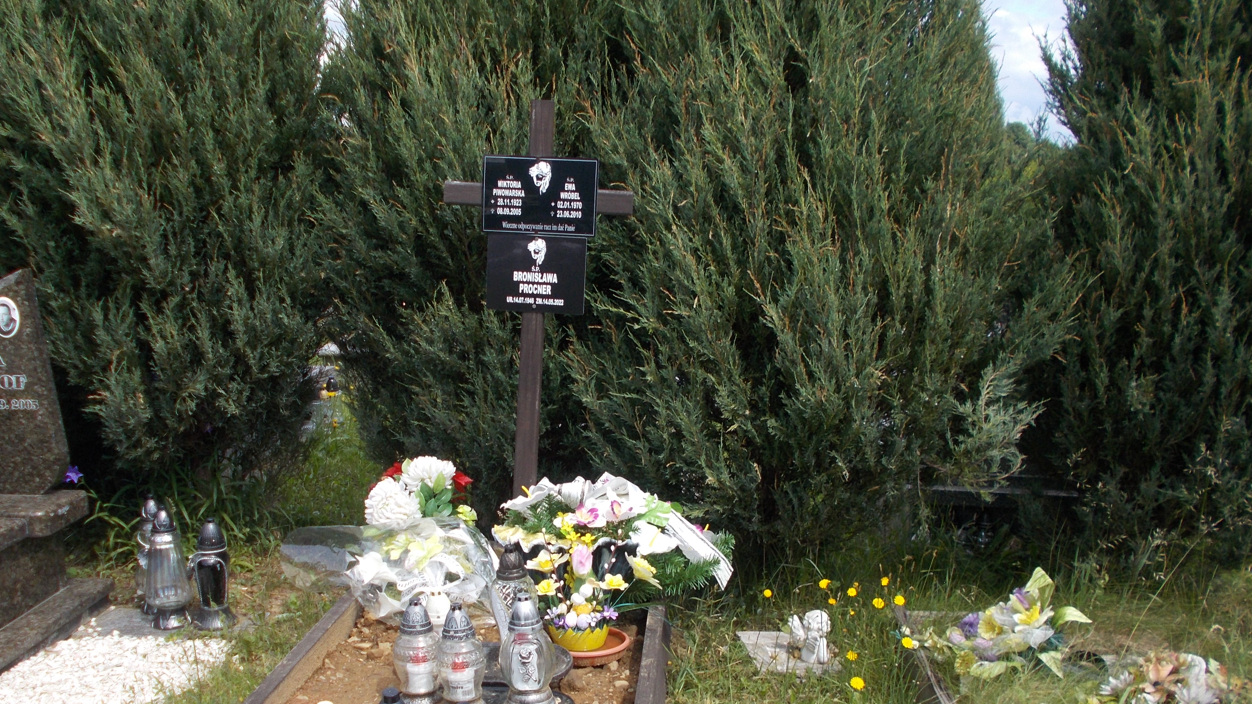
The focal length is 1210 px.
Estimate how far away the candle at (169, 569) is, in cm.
367.0
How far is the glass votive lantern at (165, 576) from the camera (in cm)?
367.0
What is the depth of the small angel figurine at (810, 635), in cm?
343.0
